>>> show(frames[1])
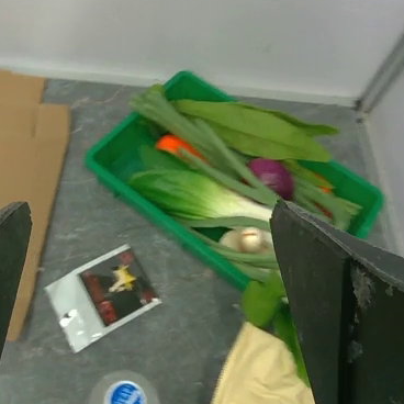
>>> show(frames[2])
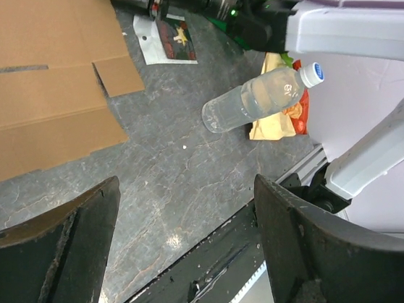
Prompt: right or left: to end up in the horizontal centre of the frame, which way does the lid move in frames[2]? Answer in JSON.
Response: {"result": "left"}

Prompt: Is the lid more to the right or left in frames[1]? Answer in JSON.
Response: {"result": "left"}

